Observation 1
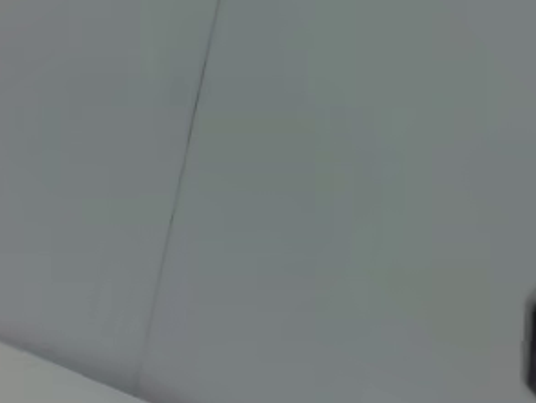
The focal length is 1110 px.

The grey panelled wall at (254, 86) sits 0.974 meters from the camera.
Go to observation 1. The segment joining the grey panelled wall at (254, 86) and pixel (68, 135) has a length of 0.202 meters.
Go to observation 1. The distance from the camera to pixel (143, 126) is 1.022 meters.
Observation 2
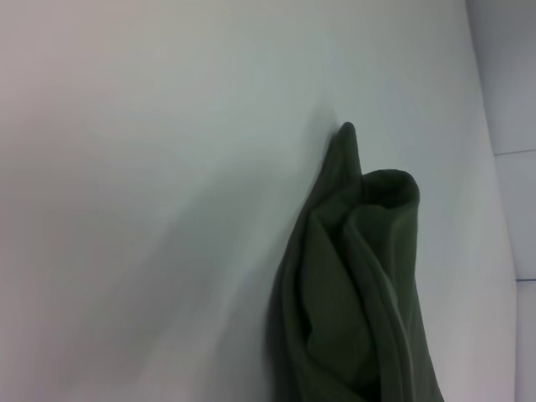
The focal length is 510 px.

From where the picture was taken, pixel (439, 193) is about 0.568 meters away.
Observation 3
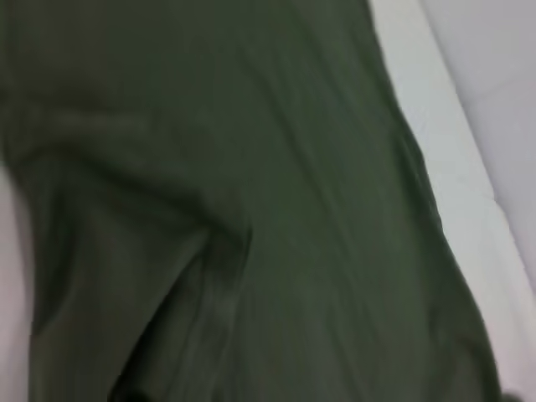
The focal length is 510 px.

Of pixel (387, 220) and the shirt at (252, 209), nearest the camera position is the shirt at (252, 209).
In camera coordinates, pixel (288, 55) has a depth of 0.461 meters.
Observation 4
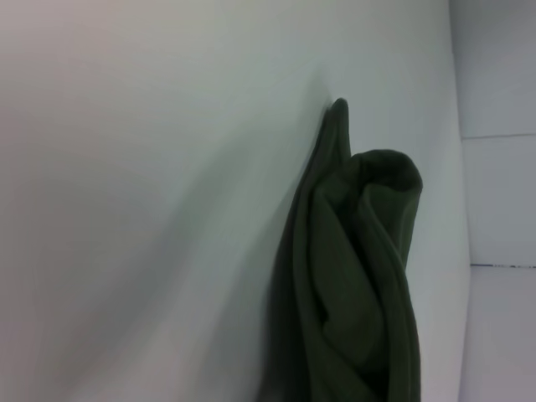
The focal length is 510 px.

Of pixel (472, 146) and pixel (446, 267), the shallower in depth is pixel (446, 267).
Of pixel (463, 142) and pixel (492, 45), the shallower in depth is pixel (492, 45).
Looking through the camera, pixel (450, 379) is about 0.863 meters away.
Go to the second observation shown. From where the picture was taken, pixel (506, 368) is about 0.930 meters away.
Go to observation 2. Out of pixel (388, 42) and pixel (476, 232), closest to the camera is pixel (388, 42).
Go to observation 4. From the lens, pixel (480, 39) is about 0.894 meters away.
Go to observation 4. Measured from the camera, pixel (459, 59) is 0.928 meters away.
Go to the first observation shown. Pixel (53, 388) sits 0.975 meters from the camera.
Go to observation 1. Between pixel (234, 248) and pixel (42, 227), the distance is 0.210 meters.
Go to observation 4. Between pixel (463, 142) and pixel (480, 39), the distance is 0.218 meters.
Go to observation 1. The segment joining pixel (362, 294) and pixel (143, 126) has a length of 0.260 meters.
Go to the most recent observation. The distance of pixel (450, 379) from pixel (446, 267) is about 0.196 meters.
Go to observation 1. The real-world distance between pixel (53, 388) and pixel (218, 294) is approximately 0.168 meters.
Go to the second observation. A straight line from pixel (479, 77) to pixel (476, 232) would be 0.334 meters long.
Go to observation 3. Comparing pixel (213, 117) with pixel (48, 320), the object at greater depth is pixel (213, 117).
